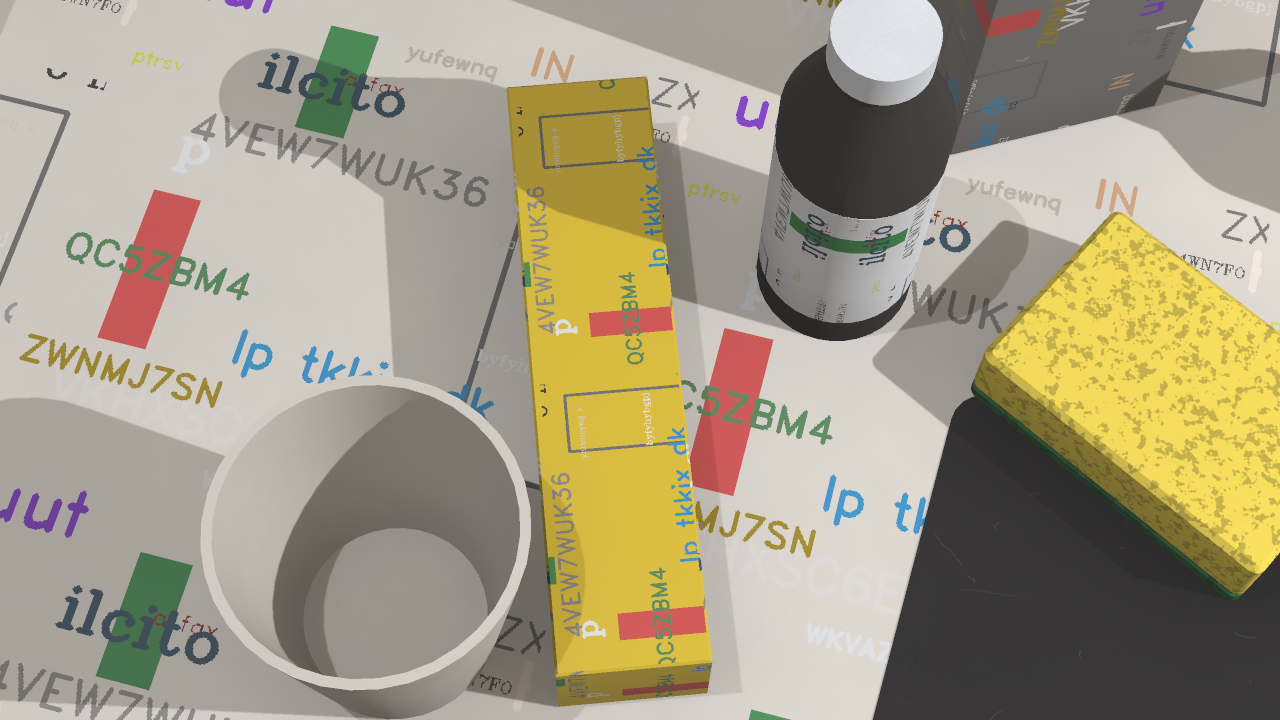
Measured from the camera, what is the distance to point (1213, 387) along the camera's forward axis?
2.218ft

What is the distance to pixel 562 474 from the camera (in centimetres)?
65.6

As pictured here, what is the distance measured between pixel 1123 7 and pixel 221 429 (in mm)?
311

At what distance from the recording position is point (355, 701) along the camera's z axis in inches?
24.14

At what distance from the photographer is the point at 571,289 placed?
0.679 metres

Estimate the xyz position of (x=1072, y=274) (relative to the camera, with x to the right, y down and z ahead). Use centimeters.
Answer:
(13.6, -2.7, 69.0)

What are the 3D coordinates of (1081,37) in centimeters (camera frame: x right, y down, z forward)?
(13.8, -10.1, 68.7)

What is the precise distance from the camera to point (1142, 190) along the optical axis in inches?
29.02

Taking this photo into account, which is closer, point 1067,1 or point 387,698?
point 387,698

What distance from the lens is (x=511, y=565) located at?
607 mm

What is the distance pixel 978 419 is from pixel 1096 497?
44 mm

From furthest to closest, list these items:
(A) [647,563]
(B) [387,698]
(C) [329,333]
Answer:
(C) [329,333]
(A) [647,563]
(B) [387,698]

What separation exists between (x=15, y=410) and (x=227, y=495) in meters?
0.134

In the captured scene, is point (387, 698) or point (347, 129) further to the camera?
point (347, 129)

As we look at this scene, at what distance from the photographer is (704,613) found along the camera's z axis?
0.640m

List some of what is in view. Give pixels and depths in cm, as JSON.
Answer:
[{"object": "bottle", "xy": [856, 170], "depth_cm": 61.2}, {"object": "sponge", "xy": [1152, 399], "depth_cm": 67.4}]

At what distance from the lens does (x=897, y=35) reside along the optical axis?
1.917 feet

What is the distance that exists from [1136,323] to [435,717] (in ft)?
0.812
